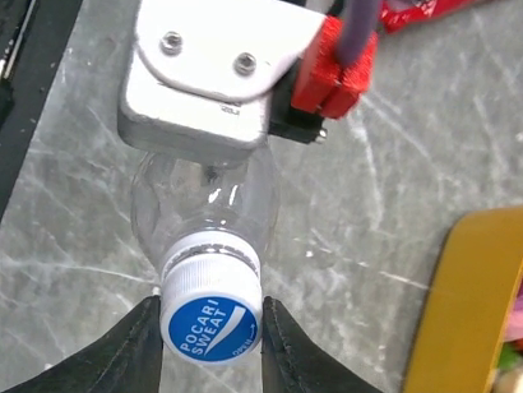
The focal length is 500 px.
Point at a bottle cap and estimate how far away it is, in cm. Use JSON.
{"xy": [212, 289], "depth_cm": 13.2}
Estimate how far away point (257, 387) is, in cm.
45.8
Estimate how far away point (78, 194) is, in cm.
40.5
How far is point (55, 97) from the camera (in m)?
0.394
